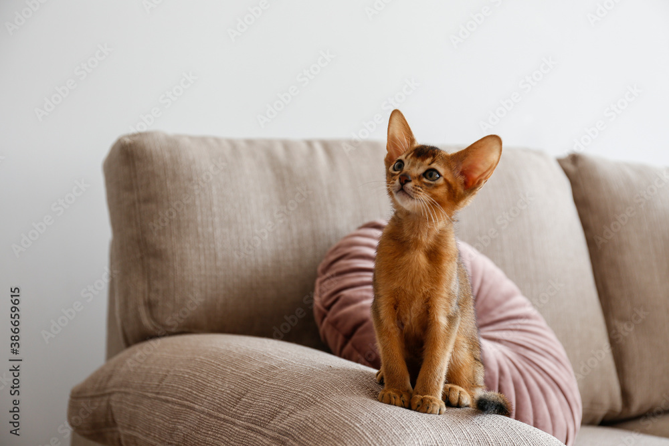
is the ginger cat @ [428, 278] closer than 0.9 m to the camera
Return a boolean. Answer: True
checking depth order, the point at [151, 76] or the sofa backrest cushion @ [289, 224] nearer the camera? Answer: The sofa backrest cushion @ [289, 224] is nearer the lens.
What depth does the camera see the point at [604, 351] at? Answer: Approximately 1.135 m.
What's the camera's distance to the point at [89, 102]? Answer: 1.147 m from the camera.
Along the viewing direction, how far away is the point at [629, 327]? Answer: Somewhere near 1.161 m.
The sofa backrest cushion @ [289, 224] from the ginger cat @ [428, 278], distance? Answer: ~0.387 m
